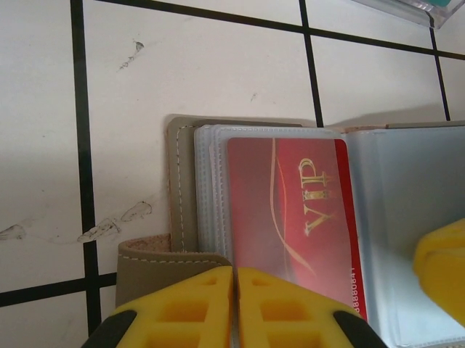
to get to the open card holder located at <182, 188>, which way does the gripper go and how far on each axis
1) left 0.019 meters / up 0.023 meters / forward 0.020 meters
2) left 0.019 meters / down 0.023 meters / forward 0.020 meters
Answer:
1) left 0.019 meters / up 0.023 meters / forward 0.020 meters
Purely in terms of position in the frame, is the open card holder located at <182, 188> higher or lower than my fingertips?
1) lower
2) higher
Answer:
2) higher
